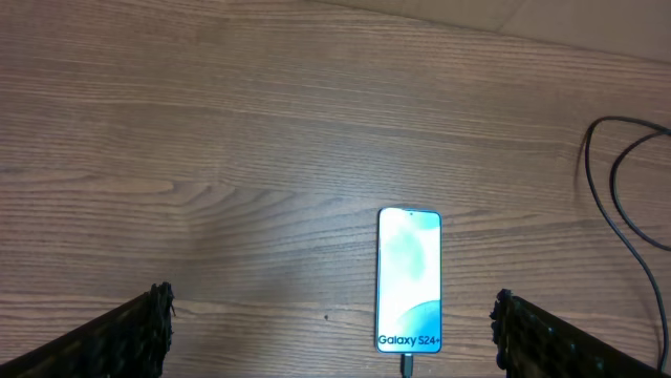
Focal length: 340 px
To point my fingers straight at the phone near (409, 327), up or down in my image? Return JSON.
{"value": "down"}
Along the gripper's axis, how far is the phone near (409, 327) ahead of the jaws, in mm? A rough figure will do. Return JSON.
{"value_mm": 197}
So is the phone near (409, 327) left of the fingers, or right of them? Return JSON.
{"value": "right"}
